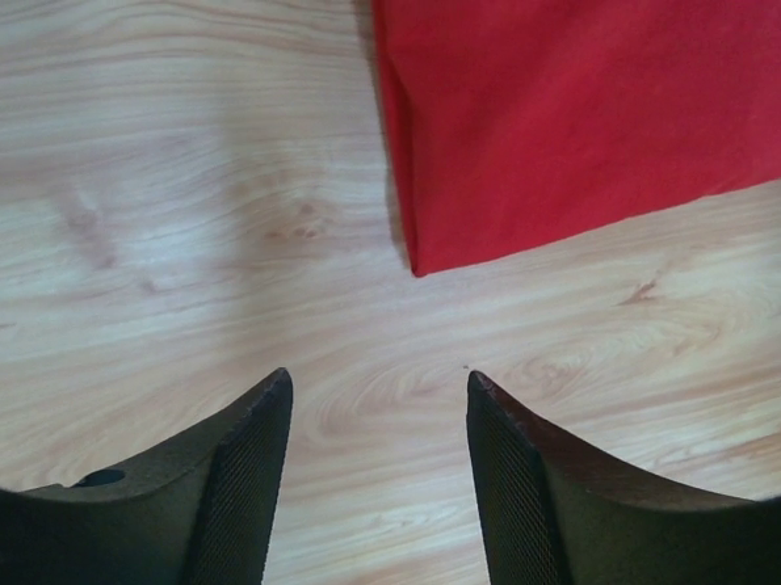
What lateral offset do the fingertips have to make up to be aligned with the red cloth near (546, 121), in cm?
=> 7.2 cm to the right
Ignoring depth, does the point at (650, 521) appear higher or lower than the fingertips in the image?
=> lower
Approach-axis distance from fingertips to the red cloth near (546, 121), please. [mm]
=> 128 mm
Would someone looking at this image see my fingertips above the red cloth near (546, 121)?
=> no
